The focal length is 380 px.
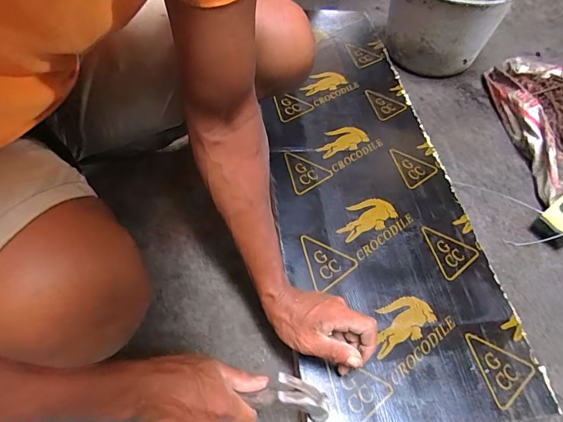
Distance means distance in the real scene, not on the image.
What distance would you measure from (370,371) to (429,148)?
0.428 metres

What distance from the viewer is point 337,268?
1.807 ft

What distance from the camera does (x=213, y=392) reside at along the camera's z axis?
15.59 inches

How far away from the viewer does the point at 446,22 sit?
74.2 cm

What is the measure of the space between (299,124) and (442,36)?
35.5 centimetres

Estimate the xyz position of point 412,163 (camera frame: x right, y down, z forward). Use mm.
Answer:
(236, -85, 680)

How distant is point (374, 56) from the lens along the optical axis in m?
0.860

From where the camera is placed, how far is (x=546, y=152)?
69.2cm

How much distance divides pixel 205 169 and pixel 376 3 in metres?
0.885

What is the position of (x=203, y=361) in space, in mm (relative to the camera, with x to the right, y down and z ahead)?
(-85, 164, 413)

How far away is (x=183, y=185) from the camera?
67.5 centimetres

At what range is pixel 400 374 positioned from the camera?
47.8 cm

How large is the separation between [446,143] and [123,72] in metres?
0.603

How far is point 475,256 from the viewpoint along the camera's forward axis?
1.903 ft

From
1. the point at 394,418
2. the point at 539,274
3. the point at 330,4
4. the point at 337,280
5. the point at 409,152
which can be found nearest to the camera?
the point at 394,418

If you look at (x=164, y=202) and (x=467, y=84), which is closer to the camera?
(x=164, y=202)

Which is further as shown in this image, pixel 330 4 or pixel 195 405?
pixel 330 4

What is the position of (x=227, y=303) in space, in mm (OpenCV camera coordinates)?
(-81, 140, 568)

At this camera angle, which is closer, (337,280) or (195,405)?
(195,405)

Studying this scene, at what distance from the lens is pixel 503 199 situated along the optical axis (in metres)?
0.681

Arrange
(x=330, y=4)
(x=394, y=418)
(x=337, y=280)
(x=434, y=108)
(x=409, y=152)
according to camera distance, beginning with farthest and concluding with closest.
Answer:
(x=330, y=4) > (x=434, y=108) > (x=409, y=152) > (x=337, y=280) > (x=394, y=418)

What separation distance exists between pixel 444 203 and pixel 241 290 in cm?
36.8

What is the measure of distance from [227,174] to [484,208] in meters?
0.500
